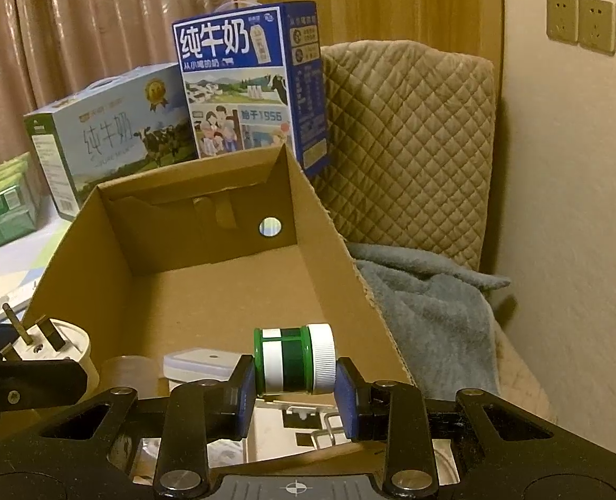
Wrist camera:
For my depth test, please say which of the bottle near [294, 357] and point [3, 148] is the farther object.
point [3, 148]
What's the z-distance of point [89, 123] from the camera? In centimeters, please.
51.2 cm
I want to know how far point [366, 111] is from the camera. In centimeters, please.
67.0 cm
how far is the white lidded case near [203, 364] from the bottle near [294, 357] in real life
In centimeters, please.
15.1 cm
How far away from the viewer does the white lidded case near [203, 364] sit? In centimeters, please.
26.8 cm
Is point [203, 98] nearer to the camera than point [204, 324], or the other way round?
point [204, 324]
